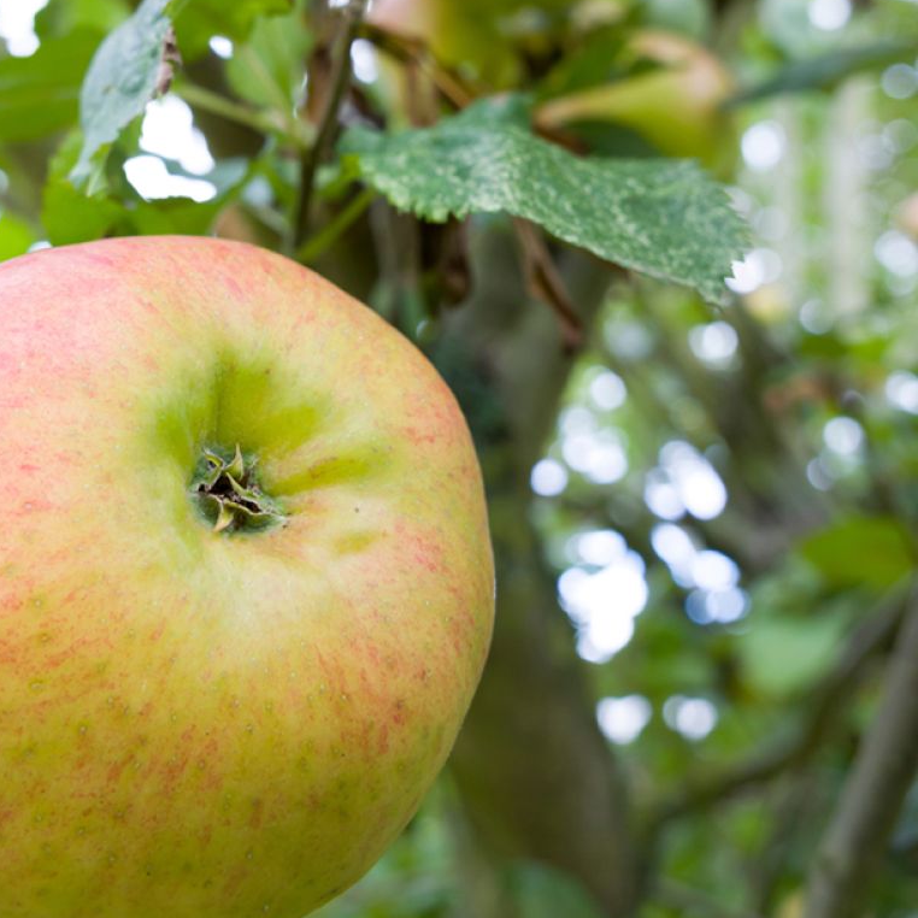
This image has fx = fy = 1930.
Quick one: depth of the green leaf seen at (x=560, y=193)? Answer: roughly 10.5 inches
